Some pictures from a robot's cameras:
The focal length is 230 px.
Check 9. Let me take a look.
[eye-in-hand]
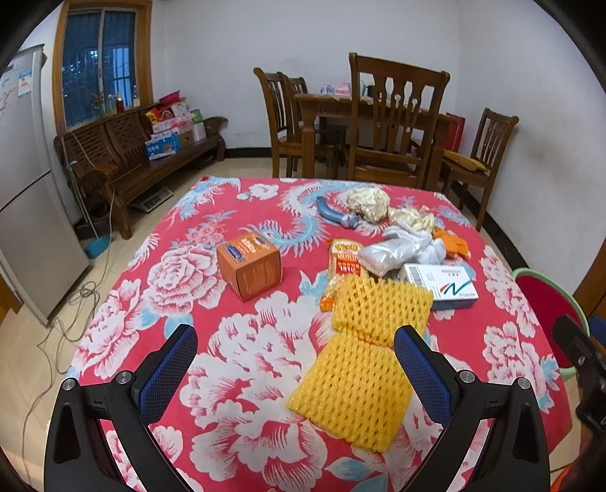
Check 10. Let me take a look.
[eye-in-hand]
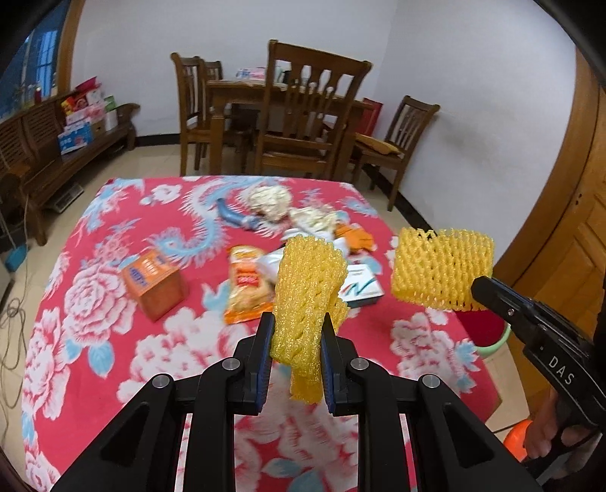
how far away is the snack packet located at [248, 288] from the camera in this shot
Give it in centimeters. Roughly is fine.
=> 23 centimeters
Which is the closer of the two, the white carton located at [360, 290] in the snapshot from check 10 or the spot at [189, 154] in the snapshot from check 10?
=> the white carton located at [360, 290] in the snapshot from check 10
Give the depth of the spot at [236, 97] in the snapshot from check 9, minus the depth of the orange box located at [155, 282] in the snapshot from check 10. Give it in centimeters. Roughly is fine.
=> 185 centimeters
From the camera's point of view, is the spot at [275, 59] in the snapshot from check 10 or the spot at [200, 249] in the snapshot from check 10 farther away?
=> the spot at [275, 59] in the snapshot from check 10
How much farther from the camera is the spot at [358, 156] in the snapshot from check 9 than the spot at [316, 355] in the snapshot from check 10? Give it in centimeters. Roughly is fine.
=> 88 centimeters
